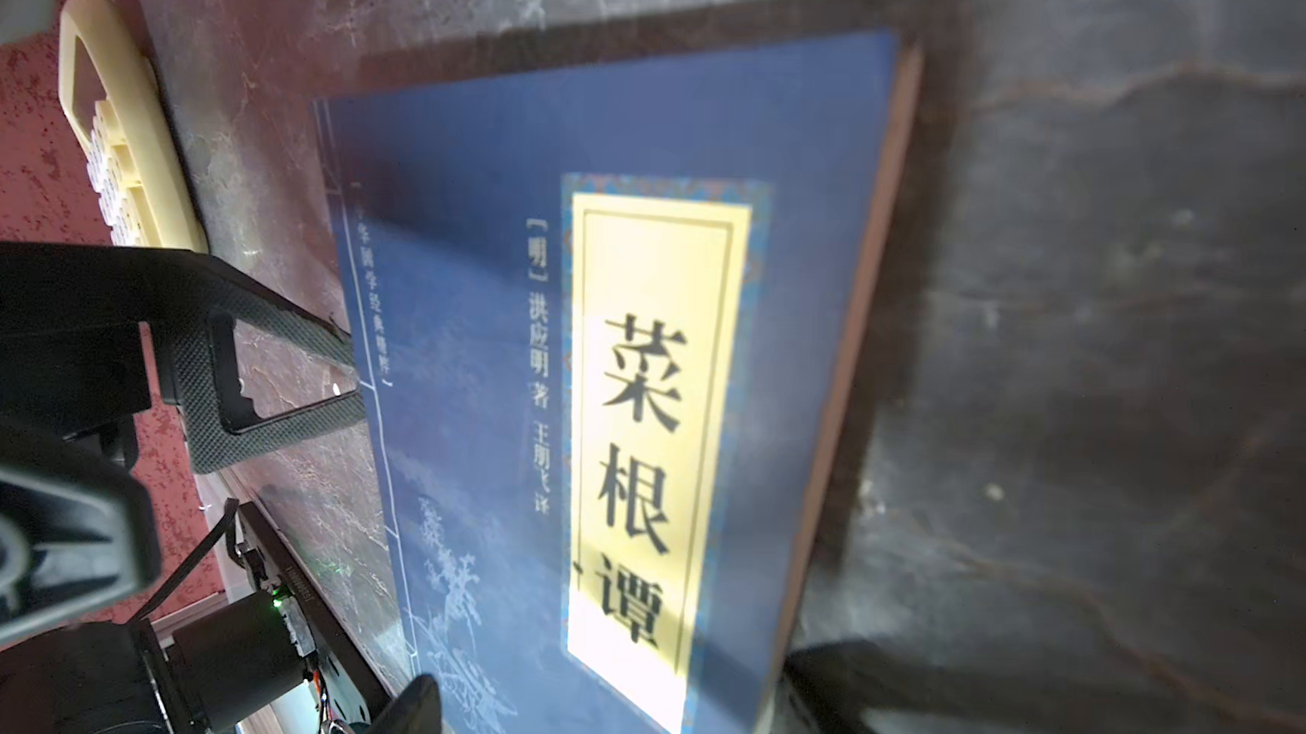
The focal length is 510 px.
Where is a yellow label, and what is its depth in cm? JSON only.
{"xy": [656, 250], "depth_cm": 7.4}
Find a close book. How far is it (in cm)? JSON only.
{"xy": [611, 234], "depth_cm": 7.9}
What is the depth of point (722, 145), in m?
0.065
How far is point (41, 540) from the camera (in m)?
0.067
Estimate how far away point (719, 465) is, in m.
0.078
